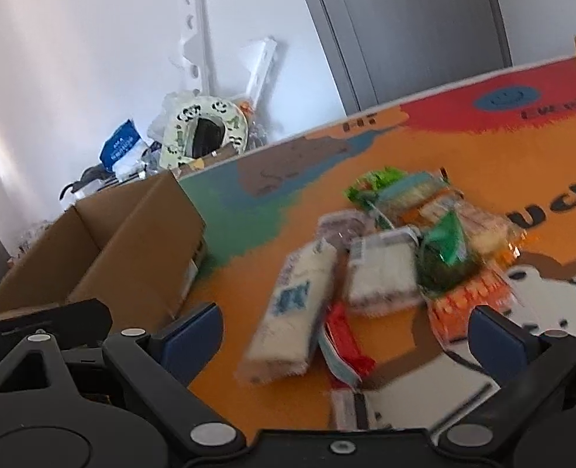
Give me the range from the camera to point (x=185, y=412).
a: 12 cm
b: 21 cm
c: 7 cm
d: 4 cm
c

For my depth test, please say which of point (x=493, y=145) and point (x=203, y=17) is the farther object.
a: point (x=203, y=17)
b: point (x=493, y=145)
a

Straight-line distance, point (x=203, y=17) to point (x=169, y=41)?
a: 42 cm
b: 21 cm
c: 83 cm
b

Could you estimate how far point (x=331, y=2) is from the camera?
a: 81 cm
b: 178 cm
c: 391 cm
b

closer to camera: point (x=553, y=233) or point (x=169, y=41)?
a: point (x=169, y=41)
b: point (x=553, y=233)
b

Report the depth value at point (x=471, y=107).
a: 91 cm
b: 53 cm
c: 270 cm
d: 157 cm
b

